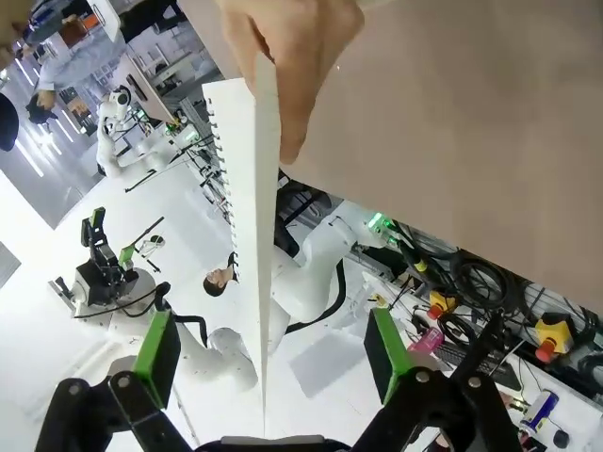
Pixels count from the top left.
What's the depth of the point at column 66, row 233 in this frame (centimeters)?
The point at column 66, row 233 sits about 323.9 cm away.
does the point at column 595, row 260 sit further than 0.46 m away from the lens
No.
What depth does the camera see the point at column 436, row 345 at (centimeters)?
I'd say 108.9 cm.
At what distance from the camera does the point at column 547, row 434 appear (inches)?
The point at column 547, row 434 sits about 32.9 in away.
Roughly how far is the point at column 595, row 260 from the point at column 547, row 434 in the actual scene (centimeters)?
Roughly 104.1 cm.
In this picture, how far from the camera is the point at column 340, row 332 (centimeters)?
The camera is 130.3 cm from the point at column 340, row 332.
